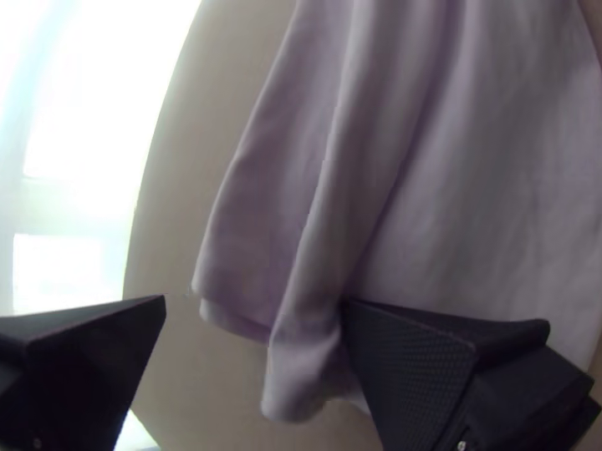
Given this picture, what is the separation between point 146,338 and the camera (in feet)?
0.266

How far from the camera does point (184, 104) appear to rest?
0.221m

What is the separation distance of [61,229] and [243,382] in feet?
1.082

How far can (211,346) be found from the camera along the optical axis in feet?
0.570

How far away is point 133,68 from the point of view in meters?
0.305

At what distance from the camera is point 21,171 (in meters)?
0.228

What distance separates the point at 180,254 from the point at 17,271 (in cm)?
28.9

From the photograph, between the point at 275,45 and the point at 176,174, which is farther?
the point at 176,174

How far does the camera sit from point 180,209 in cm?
20.6

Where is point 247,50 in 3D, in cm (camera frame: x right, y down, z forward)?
(-3.4, -13.2, 18.6)

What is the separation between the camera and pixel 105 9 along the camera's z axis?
24.8 centimetres

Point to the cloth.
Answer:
[486, 184]

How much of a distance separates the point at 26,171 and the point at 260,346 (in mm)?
357

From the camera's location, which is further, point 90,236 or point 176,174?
point 90,236

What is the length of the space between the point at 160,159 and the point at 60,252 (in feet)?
0.761

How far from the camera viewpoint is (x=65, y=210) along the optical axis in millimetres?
290

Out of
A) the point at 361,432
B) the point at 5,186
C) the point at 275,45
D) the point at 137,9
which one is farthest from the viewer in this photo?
the point at 137,9

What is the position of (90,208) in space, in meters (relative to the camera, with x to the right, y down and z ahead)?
(-0.283, -0.025, 0.316)
